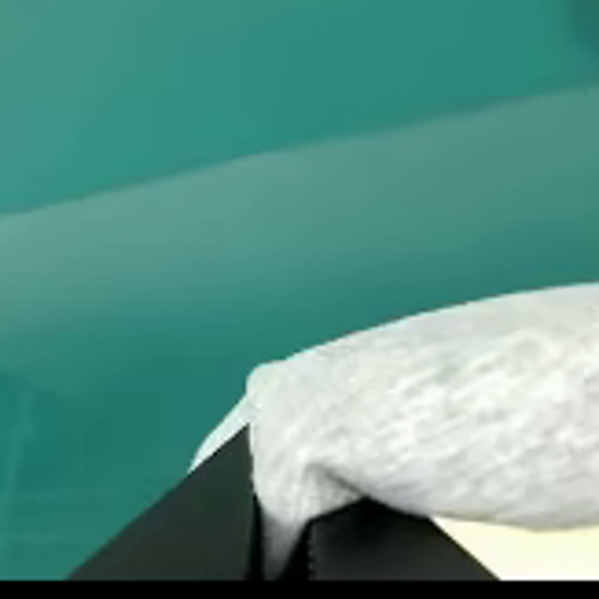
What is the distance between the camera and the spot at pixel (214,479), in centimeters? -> 14 cm.
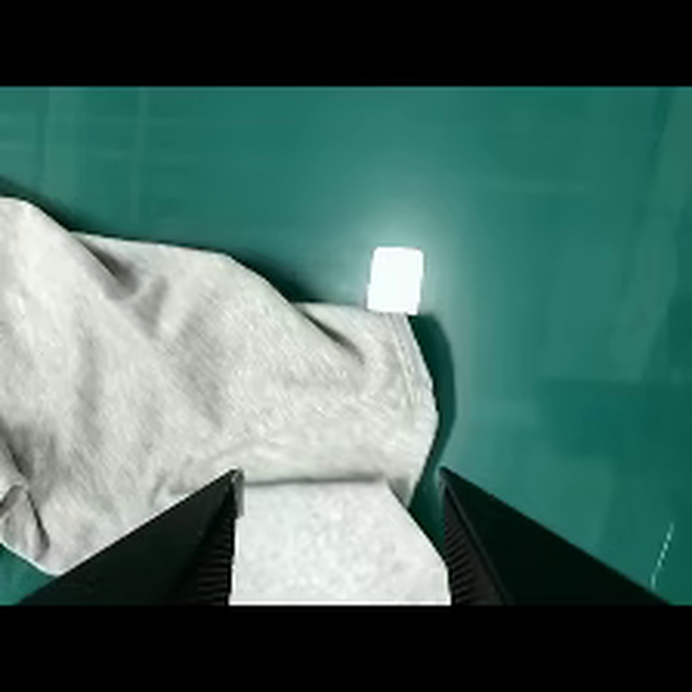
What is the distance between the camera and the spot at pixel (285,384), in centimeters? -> 34 cm.
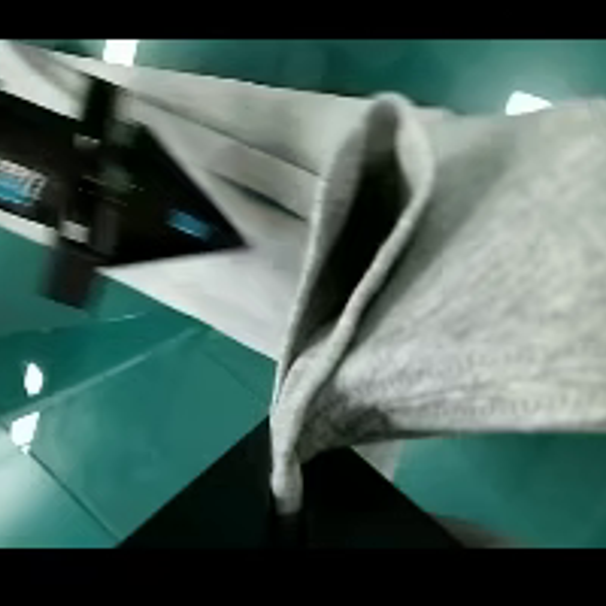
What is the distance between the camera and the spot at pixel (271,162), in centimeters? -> 37 cm.
